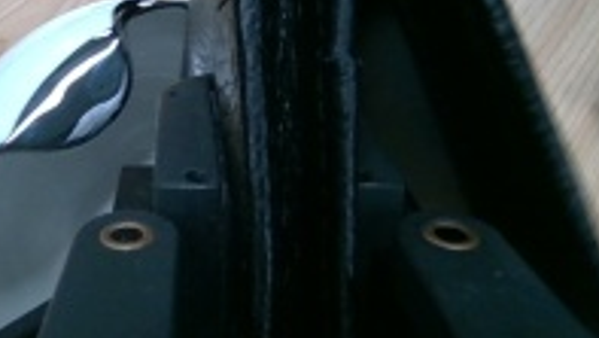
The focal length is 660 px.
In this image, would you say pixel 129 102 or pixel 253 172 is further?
pixel 129 102

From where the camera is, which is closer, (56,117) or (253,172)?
(253,172)

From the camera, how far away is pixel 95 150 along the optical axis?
17.0 cm

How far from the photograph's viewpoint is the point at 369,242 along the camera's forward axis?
82mm

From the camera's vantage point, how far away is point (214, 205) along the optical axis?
3.21 inches

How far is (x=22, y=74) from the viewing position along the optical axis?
0.169 m

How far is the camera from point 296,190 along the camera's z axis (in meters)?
0.080

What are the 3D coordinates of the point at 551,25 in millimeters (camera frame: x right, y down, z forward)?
(124, -72, 349)

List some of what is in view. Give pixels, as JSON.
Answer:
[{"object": "case", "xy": [329, 4]}]

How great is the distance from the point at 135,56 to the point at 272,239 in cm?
11.7

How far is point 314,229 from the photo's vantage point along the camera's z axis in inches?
3.11

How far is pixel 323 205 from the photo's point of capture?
0.078 meters

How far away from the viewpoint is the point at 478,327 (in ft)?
0.215

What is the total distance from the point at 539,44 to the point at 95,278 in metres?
0.318

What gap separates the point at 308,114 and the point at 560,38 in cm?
30.2

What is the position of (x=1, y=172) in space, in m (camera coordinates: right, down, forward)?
(-0.078, 0.001, 0.164)
